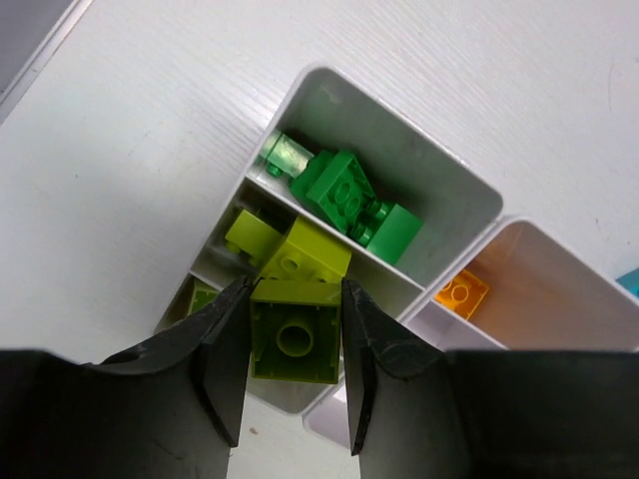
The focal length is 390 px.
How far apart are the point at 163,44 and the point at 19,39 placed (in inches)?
3.44

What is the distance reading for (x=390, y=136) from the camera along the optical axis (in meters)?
0.162

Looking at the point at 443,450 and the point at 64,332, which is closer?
the point at 443,450

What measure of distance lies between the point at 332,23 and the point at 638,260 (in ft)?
1.032

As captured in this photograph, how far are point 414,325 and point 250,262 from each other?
0.142 meters

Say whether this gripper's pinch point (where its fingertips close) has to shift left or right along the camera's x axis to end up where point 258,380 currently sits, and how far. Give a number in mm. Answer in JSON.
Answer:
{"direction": "left", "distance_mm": 26}

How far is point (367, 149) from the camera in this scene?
0.191 metres

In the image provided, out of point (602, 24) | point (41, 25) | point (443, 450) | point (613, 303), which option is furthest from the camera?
point (602, 24)

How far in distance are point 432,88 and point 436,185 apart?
0.134 meters

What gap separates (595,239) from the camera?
1.044 feet

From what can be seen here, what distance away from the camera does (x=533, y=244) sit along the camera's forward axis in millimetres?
173

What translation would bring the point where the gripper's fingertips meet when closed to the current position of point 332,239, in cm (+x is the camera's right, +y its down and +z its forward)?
(1.5, -1.9, 3.7)

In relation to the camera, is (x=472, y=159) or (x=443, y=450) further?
(x=472, y=159)

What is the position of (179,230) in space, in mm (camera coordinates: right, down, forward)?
(-90, -9, 265)

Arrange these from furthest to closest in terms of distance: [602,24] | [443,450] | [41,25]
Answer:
1. [602,24]
2. [41,25]
3. [443,450]

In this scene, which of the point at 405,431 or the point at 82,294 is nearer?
the point at 405,431

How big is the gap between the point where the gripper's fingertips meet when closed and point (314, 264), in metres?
0.031

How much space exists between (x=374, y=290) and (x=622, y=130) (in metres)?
0.262

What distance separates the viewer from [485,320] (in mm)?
273

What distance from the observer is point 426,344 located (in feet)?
0.280

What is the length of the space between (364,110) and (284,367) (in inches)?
4.03

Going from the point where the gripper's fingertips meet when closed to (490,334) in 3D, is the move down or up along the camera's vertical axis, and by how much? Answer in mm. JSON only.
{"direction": "down", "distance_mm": 45}

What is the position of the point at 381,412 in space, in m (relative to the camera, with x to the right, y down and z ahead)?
(0.011, 0.026, 0.061)

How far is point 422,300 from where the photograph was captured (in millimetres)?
175

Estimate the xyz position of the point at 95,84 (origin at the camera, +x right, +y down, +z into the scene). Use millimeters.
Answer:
(-138, -102, 248)

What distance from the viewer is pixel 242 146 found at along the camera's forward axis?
26.6 cm

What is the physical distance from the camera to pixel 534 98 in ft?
0.973
